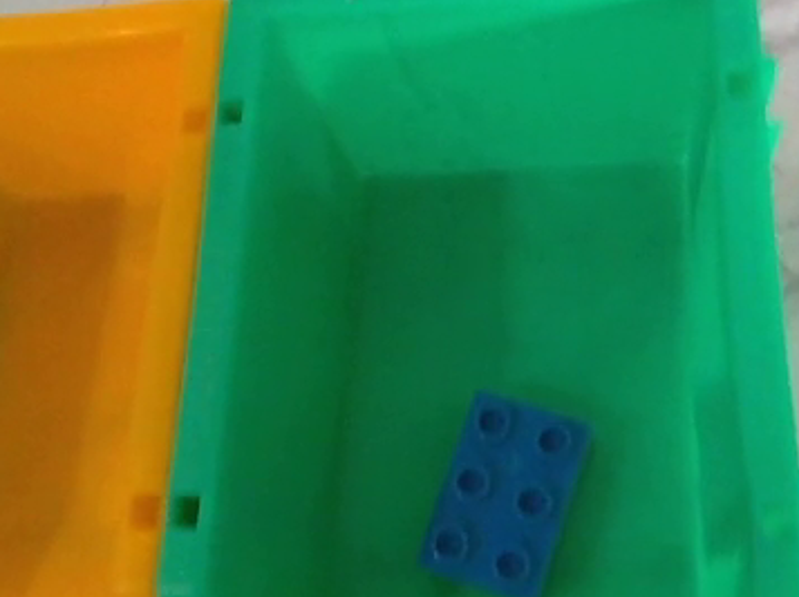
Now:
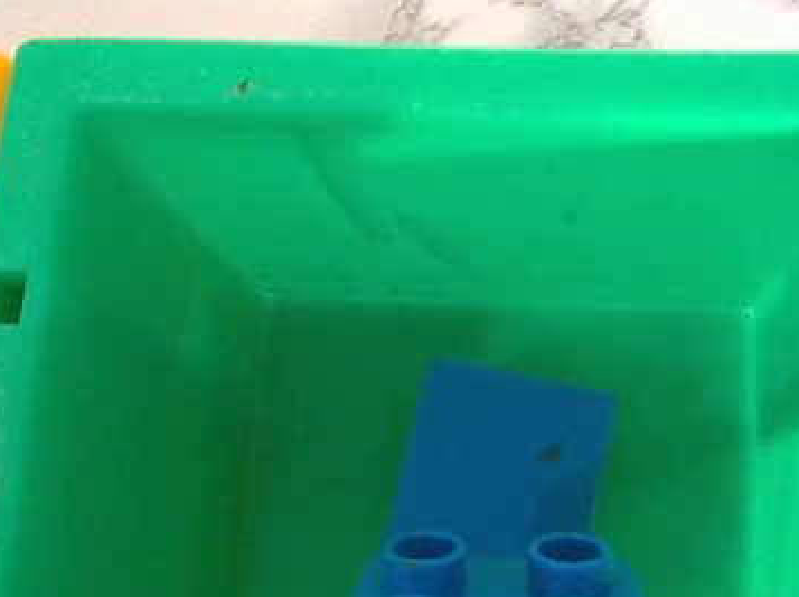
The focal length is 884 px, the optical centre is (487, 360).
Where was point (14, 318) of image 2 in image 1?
[238, 120]
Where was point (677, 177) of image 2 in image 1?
[598, 37]
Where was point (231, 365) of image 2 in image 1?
[340, 208]
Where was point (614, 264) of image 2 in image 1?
[580, 119]
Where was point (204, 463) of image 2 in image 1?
[327, 260]
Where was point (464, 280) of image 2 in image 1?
[488, 146]
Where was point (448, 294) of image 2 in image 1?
[479, 161]
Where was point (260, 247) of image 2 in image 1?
[358, 122]
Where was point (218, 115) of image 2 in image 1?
[340, 14]
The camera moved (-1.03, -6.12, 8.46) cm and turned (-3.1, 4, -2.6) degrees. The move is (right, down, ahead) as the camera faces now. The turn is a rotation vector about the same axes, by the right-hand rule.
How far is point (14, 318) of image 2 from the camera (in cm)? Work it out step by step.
Same point in image 1: (238, 120)
Lens distortion: small
With the camera's turn undone = (238, 120) rotated by (3.1, -4, 2.6) degrees = (178, 49)
Parallax in y = 49 - 318 = -269 px
Pixels from centre = 49 - 360 = -311 px
Depth = (focal length * move down - pixels from centre * move ahead) / parallax = (884 * (-6.12) - (-311) * 8.46) / (-269) = (-5410.08 - (-2631.06)) / (-269) = -2779.02 / (-269) = 10.3 cm
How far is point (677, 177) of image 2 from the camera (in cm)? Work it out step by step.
Same point in image 1: (598, 37)
Lens distortion: small
With the camera's turn undone = (598, 37) rotated by (3.1, -4, 2.6) degrees = (553, -12)
Parallax in y = -12 - 177 = -189 px
Pixels from centre = -12 - 360 = -372 px
Depth = (focal length * move down - pixels from centre * move ahead) / parallax = (884 * (-6.12) - (-372) * 8.46) / (-189) = (-5410.08 - (-3147.12)) / (-189) = -2262.96 / (-189) = 12.0 cm
